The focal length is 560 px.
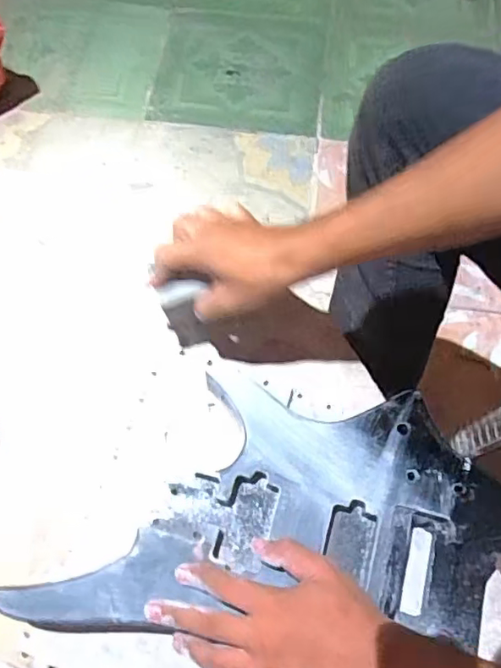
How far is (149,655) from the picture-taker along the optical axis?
42.7 cm

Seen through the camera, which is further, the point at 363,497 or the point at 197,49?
the point at 197,49

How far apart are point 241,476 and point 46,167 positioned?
0.98 metres

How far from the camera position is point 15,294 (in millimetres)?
1044

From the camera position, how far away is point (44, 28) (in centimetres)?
140.3

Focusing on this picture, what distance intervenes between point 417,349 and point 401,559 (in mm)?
240

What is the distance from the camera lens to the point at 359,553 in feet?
1.47

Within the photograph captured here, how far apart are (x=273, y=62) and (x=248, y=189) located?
38.5 cm

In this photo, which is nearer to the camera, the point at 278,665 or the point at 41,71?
the point at 278,665

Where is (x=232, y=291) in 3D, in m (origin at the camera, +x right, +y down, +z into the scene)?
(-0.016, -0.034, 0.473)

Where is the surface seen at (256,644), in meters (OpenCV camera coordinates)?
(0.004, 0.218, 0.374)

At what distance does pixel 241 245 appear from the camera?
0.46 metres

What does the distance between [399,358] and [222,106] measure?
912mm

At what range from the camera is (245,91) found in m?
1.33

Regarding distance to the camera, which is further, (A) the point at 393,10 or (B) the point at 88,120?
(A) the point at 393,10

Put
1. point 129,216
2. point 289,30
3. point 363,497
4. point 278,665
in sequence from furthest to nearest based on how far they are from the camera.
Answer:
point 289,30
point 129,216
point 363,497
point 278,665

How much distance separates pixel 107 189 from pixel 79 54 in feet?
1.46

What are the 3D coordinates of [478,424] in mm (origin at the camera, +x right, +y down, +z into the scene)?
(263, 108, 652)

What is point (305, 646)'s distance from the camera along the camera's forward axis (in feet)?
1.21

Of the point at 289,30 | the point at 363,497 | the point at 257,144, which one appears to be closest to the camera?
the point at 363,497

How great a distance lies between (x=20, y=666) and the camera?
16.64 inches

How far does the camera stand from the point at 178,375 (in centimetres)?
54.4

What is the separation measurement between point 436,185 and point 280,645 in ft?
1.08
